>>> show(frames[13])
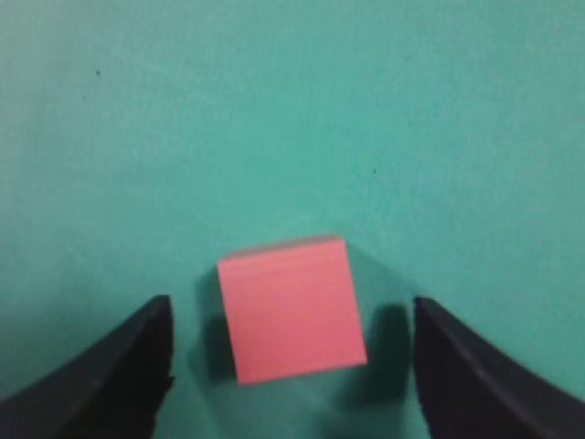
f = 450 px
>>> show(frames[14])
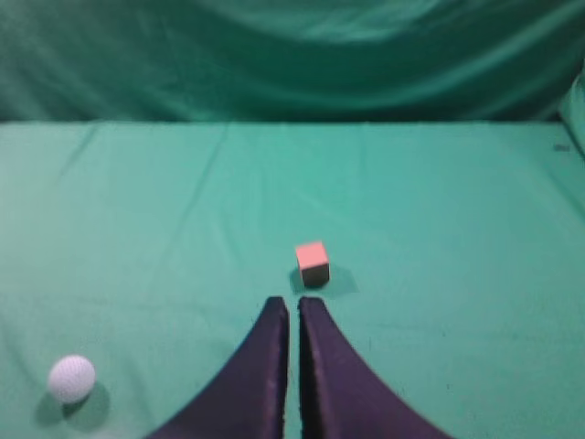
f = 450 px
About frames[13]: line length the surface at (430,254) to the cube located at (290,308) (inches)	2.0
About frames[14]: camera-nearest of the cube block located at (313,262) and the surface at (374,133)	cube block located at (313,262)
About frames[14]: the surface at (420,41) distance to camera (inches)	22.5
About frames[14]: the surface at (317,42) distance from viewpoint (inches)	23.4
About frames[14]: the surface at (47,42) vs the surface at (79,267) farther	surface at (47,42)
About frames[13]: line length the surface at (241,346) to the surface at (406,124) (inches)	3.1
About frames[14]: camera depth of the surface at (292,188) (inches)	22.6
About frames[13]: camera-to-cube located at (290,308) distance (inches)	4.3
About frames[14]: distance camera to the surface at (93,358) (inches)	17.4
